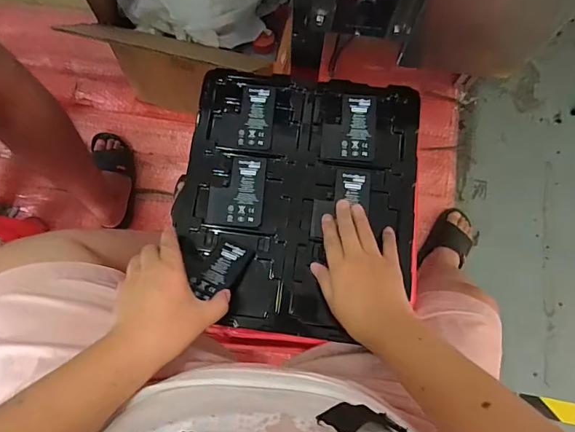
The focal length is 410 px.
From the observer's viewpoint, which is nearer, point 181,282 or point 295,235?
point 181,282

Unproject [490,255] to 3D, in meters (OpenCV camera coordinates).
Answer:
(0.519, 0.099, 1.071)

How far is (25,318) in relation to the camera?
40.2 centimetres

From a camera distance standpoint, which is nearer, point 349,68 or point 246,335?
point 246,335

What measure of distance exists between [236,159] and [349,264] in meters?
0.190

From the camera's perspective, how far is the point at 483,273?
1.069 meters

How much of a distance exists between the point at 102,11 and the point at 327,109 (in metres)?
0.558

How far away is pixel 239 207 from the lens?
0.494 m

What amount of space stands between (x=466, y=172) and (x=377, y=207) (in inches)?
25.55

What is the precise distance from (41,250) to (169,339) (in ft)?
0.801

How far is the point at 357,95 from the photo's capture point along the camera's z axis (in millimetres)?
525

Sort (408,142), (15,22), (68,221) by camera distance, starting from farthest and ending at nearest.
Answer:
(15,22)
(68,221)
(408,142)

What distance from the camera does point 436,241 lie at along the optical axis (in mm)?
993

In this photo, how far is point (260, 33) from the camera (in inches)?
30.56

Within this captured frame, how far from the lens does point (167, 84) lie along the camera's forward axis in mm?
875

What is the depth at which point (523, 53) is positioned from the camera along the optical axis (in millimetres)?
1116

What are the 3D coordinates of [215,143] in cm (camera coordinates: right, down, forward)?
(-9.1, -9.2, 50.5)

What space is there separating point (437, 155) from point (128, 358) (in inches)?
35.61

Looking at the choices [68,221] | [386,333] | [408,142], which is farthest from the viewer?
[68,221]

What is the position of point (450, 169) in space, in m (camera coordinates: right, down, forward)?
(0.407, -0.117, 1.033)

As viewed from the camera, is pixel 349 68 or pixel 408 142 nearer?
pixel 408 142

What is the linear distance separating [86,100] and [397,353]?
97.0 cm

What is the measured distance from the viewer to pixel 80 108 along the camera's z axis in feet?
3.302
